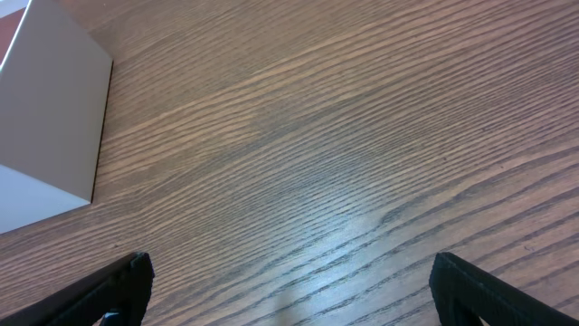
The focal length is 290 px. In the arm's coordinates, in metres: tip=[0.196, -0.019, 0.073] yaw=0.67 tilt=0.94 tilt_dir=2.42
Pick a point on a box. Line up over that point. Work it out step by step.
Box: pixel (55, 68)
Going straight down, the gripper lands at: (321, 291)
Error right in the image ≈ -0.214 m
Error up in the image ≈ 0.173 m
Image right, in the arm's axes = (cos(yaw), sin(yaw)) = (cos(0.67), sin(0.67)) = (0.784, 0.621)
Image up, in the arm's axes = (-sin(yaw), cos(yaw)) = (-0.621, 0.784)
Move = error right * image right + error up * image up = -0.214 * (0.784, 0.621) + 0.173 * (-0.621, 0.784) = (-0.275, 0.003) m
Target = tip + move = (0.196, -0.019) + (-0.275, 0.003) = (-0.079, -0.016) m
Distance to move = sqrt((-0.275)^2 + 0.003^2) = 0.275 m
Lined up already (within 0.02 m)? 0.275 >= 0.02, so no
